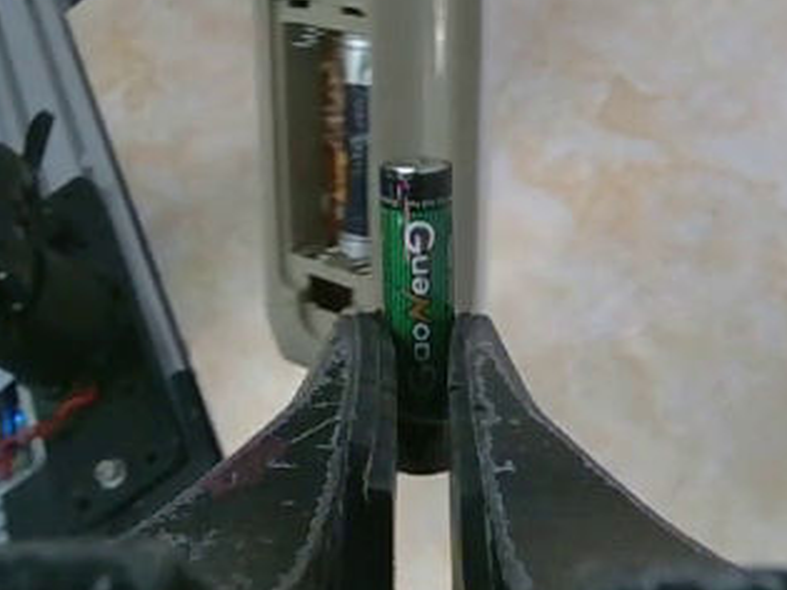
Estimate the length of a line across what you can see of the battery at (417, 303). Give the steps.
Real span ~ 4.1 cm
Edge pixels: (417, 158), (417, 473)
Span in the image = 473 - 158 = 315 px
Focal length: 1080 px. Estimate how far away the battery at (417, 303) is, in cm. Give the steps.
Distance from the camera = focal length * real span / span in the image = 1080 * 4.1 / 315 = 14.1 cm
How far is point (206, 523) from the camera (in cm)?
7.8
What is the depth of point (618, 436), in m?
0.428
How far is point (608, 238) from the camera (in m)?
0.470
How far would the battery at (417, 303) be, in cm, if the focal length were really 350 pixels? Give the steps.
Distance from the camera = focal length * real span / span in the image = 350 * 4.1 / 315 = 4.6 cm
